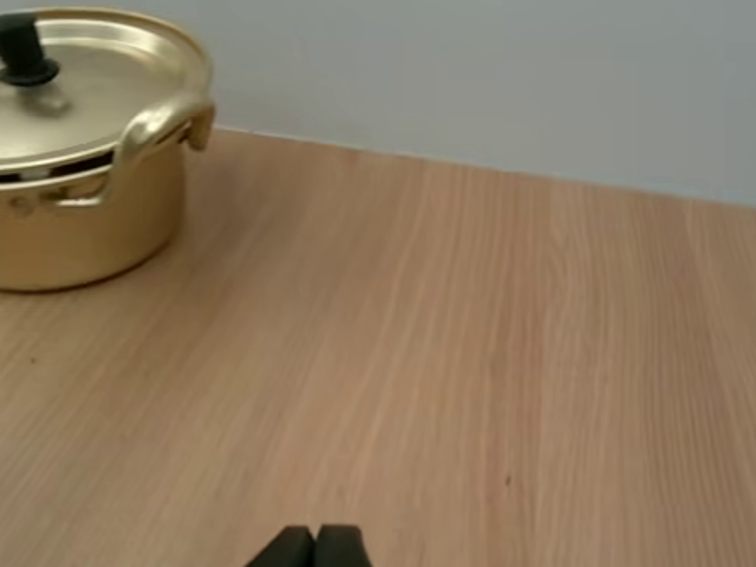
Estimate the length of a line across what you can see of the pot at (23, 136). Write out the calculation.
Actual size ≈ 12.2 cm
Edge pixels: (14, 288), (28, 14)
Size in the image = √((28 - 14)² + (288 - 14)²) = 274 px
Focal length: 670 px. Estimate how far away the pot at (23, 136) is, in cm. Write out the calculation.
Distance = focal length × actual size / size in the image = 670 × 12.2 / 274 = 29.8 cm
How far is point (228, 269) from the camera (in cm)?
34.3
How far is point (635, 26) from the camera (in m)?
0.367
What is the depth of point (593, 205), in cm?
40.7
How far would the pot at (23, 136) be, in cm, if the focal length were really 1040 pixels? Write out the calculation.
Distance = focal length × actual size / size in the image = 1040 × 12.2 / 274 = 46.3 cm
